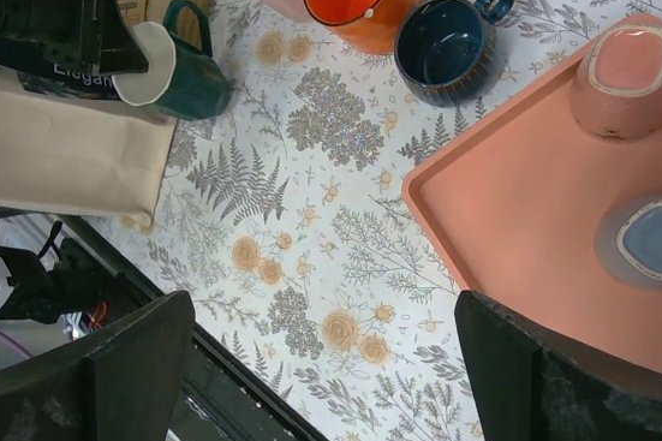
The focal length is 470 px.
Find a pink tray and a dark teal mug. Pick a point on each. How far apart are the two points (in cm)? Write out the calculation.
Pink tray: at (510, 202), depth ≈ 39.6 cm
Dark teal mug: at (184, 82), depth ≈ 47.1 cm
Difference in the image plane ≈ 32.4 cm
Depth difference = 47.1 − 39.6 = 7.5 cm
Straight-line distance = √(difference in the image plane² + depth difference²) = √(32.4² + 7.5²) = 33.3 cm
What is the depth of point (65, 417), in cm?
8.0
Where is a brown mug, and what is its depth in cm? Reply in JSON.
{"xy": [636, 78], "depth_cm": 27.6}
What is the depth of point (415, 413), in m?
0.450
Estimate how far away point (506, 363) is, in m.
0.109
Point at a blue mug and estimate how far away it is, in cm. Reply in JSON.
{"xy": [446, 40], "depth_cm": 42.9}
